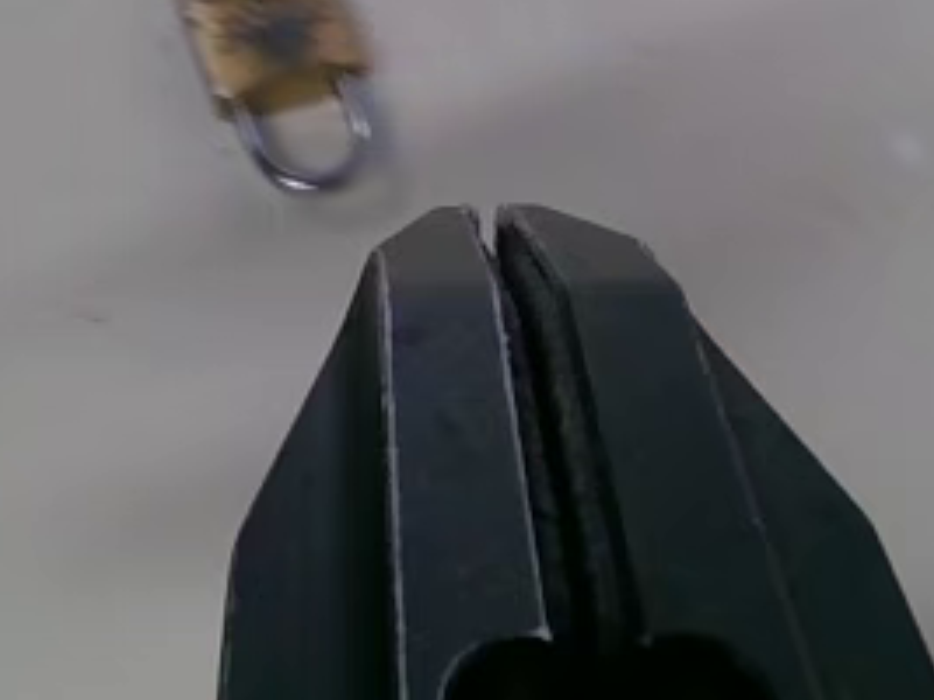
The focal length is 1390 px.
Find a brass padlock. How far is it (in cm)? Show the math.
Position in the image: (271, 22)
Edges: (205, 73), (347, 14)
Size in the image = √((347 - 205)² + (73 - 14)²) = 154 px
Physical size ≈ 2.5 cm
Depth = focal length · physical size / size in the image = 1390 · 2.5 / 154 = 22.6 cm
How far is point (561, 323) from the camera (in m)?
0.08
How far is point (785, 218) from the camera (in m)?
0.21
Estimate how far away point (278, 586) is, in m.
0.07
